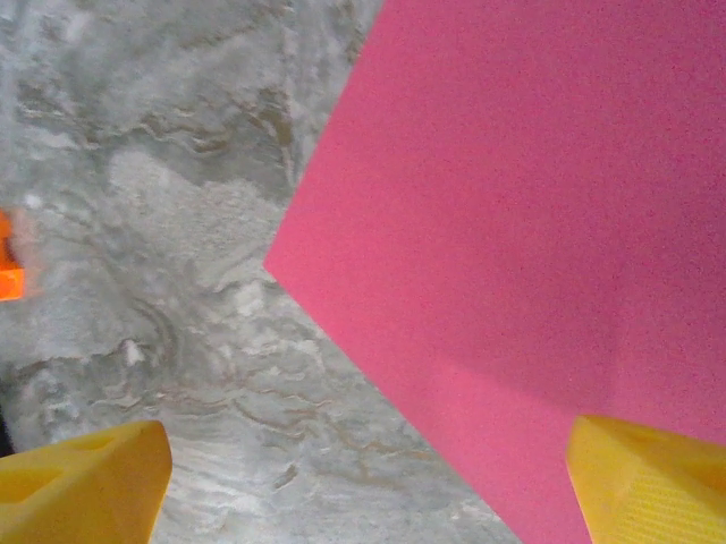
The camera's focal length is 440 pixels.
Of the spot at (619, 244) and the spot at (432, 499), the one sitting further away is the spot at (432, 499).
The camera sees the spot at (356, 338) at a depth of 18.6 cm.
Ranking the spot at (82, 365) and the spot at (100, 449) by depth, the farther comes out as the spot at (82, 365).
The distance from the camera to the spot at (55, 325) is 37.5 cm.
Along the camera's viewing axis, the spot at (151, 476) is 8.8 cm out.
